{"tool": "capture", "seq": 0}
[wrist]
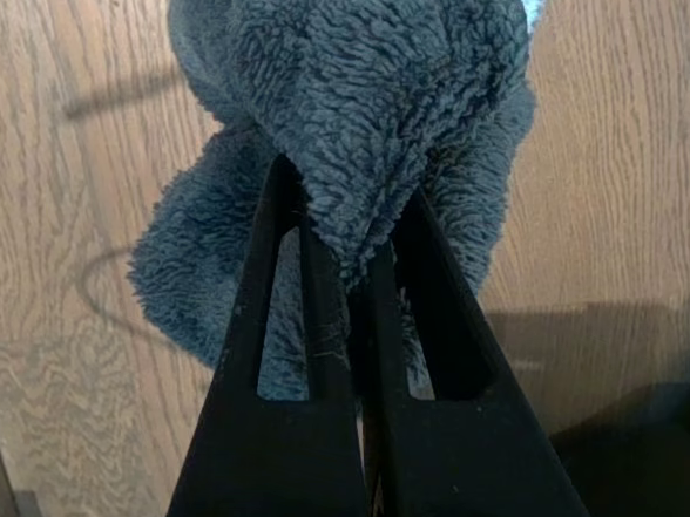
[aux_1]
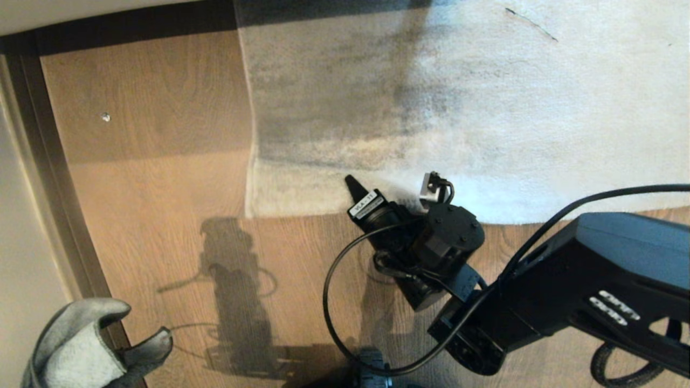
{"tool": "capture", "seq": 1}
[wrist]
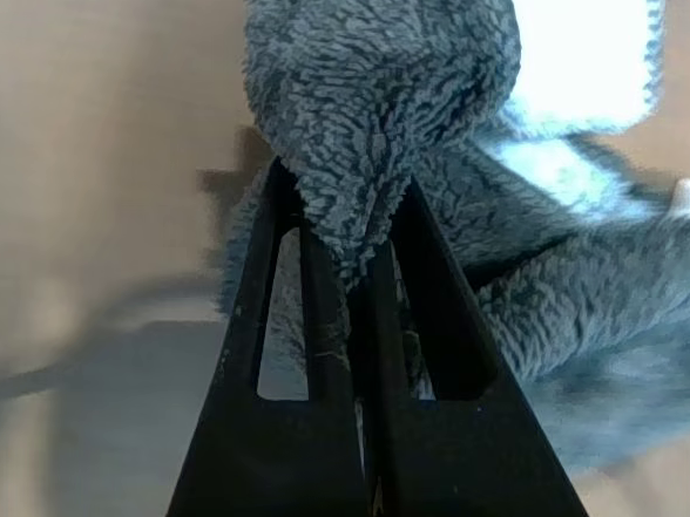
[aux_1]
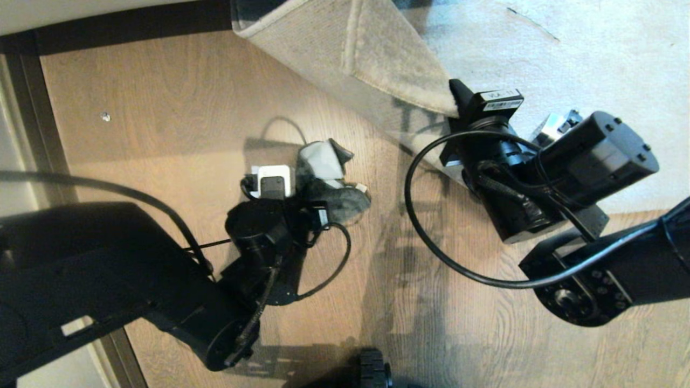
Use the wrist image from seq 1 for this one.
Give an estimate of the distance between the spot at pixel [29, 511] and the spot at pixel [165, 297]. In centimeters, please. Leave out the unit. 8.8
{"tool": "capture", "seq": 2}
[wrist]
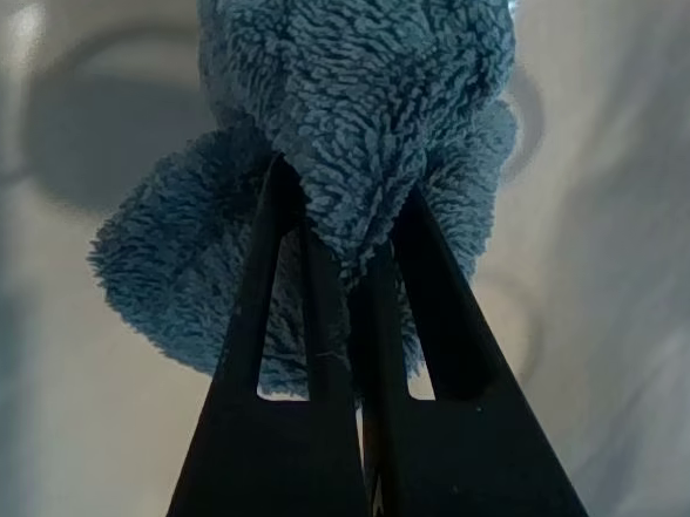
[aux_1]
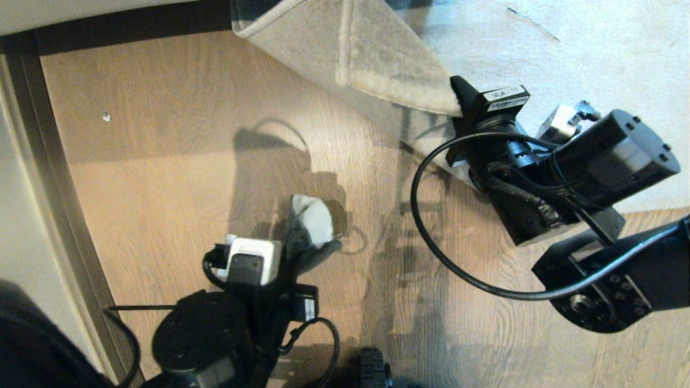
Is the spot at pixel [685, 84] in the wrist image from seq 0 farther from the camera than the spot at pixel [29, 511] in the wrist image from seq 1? yes
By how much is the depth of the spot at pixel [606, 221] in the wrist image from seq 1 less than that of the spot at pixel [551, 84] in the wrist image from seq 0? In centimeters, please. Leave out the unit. 31.8
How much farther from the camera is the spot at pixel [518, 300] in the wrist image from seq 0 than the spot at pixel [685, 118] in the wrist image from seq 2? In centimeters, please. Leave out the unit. 23.7
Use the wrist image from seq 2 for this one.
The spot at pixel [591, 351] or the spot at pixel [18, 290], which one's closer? spot at pixel [18, 290]
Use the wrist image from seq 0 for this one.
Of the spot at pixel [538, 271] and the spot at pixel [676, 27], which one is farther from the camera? spot at pixel [538, 271]
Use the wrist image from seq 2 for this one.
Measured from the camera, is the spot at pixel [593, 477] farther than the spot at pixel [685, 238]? yes
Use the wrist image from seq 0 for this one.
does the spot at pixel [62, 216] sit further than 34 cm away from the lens yes
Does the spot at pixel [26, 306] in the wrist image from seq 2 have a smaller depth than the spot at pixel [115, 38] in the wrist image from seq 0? yes
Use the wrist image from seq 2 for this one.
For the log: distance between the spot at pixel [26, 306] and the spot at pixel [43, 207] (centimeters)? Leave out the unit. 5.0
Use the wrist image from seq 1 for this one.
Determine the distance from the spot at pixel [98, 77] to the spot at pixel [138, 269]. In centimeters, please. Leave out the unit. 5.3
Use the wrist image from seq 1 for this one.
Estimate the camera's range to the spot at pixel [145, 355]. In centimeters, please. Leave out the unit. 22.1
